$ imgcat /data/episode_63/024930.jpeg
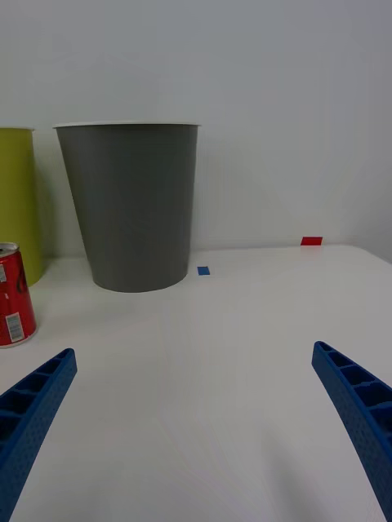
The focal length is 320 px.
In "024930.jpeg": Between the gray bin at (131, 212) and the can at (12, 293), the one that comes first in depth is the can.
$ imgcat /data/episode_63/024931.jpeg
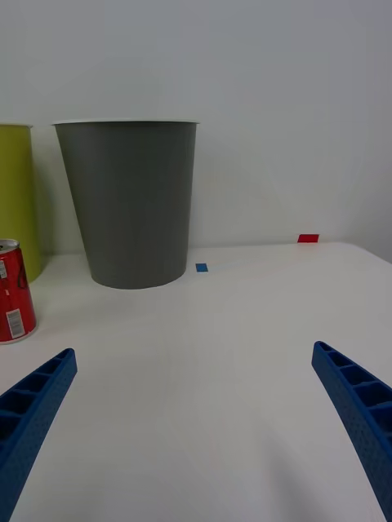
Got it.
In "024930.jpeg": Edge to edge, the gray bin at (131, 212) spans 17.0 cm.
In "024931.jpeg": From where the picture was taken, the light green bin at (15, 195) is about 44.0 cm away.
